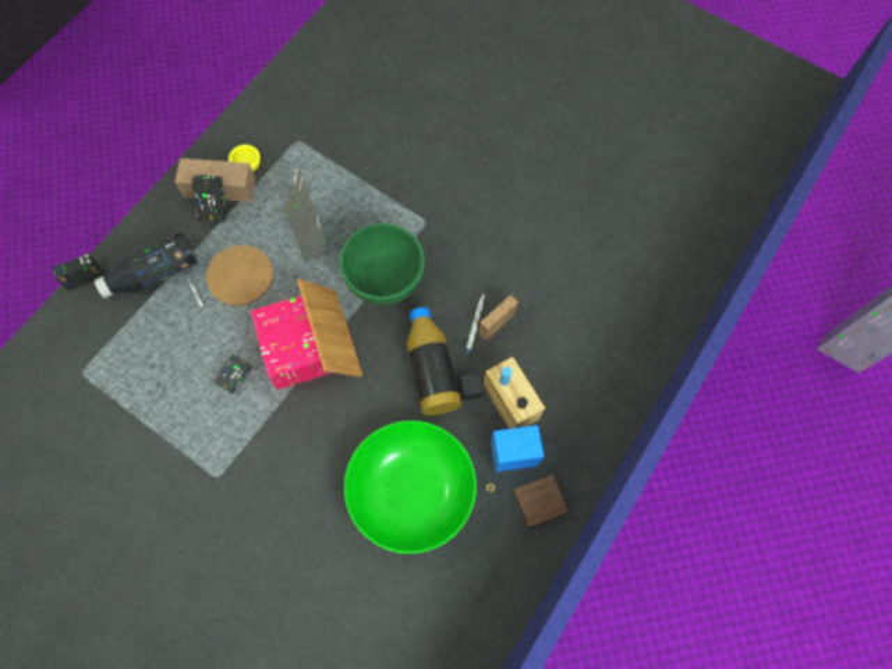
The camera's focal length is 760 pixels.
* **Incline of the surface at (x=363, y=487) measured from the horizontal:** 42°
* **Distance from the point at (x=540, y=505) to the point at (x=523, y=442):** 98 mm
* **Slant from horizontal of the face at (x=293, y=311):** 0°
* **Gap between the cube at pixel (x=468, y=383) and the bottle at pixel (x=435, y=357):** 6 mm
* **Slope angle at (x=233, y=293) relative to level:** 0°
